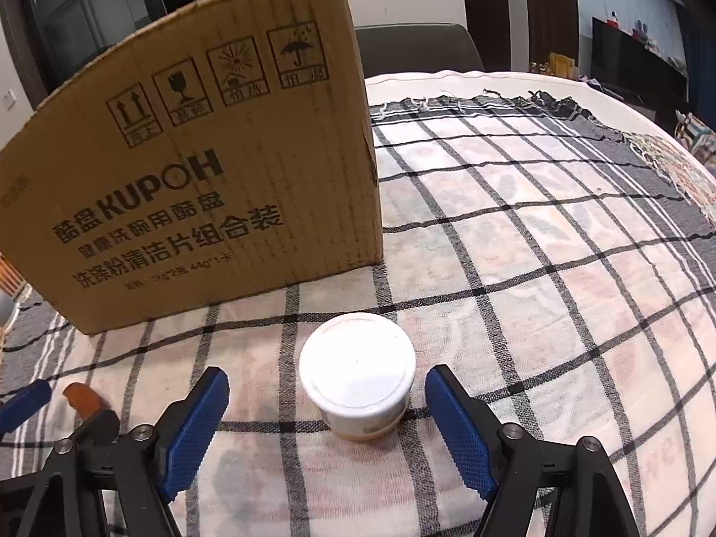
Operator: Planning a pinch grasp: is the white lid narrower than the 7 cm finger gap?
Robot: yes
